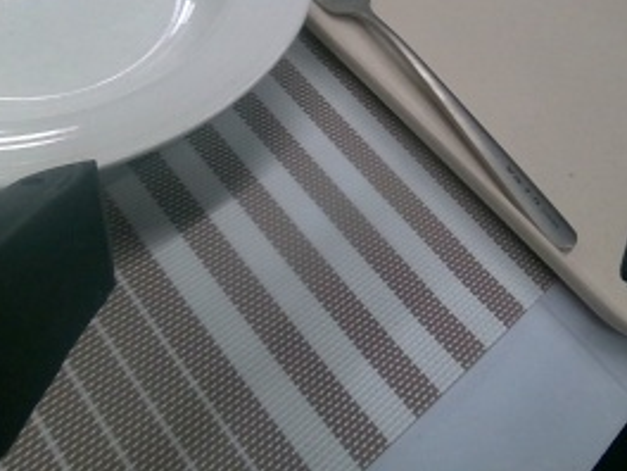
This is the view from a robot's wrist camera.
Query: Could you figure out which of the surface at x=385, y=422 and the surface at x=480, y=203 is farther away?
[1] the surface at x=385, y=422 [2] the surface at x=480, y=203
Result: 2
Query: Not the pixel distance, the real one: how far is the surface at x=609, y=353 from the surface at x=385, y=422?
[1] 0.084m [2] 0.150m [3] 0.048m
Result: 1
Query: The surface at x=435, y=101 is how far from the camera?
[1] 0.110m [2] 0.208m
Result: 2
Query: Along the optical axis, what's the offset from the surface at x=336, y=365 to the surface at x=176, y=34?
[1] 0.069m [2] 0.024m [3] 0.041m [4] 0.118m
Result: 3
